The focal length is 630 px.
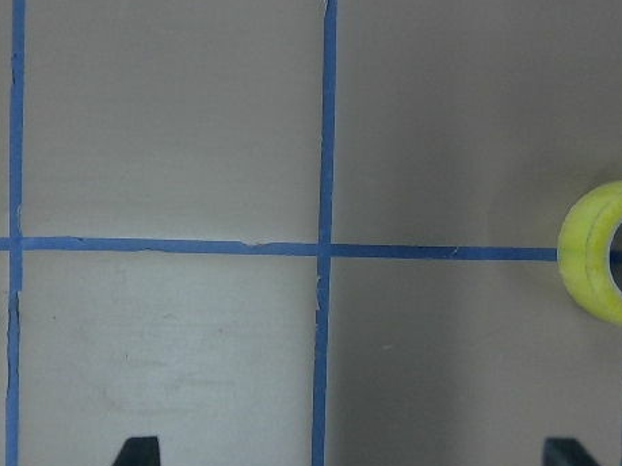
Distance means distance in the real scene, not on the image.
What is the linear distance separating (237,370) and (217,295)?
0.199 feet

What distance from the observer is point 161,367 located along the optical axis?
492 millimetres

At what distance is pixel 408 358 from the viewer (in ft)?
1.622

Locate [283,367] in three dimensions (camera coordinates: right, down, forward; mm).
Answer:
(-21, 106, 493)

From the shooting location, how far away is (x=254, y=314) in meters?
0.491

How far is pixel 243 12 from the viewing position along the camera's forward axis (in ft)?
1.580

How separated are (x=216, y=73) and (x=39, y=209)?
173mm

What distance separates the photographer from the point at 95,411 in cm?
49.3

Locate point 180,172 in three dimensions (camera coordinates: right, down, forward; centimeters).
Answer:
(-10.1, -4.7, 48.6)

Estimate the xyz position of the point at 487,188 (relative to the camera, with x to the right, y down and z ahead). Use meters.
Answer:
(0.137, -0.034, 0.490)

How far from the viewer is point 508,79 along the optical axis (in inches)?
19.16

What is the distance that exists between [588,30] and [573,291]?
20.1cm

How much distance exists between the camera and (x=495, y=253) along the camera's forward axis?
1.616 ft

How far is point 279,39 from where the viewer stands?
48.3cm

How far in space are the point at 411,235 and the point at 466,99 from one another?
113mm

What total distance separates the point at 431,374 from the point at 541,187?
0.169 meters

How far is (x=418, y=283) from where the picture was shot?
1.615ft

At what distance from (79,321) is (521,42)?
40.5 cm
